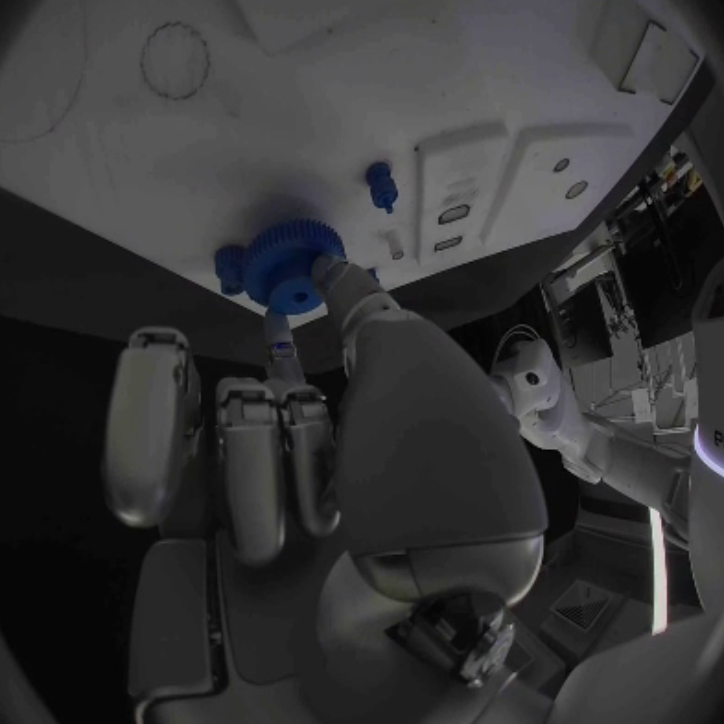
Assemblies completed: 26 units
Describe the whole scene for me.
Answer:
A robotic hand with grey fingers holds a large blue toothed gear near the edge of a pale panel that has recesses and outlines on it. Other small blue parts are on the panel. Another robot arm and a cluttered, dim room can be seen on the right.
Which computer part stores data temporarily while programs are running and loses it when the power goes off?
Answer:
RAM
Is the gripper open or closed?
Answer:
It is closed around a blue gear.
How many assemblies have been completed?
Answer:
26 units have been completed.
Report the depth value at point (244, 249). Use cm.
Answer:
13.3 cm
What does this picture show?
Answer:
A grey robotic hand is gripping a large blue gear at a pale work surface, with a smaller blue gear and another blue part nearby.
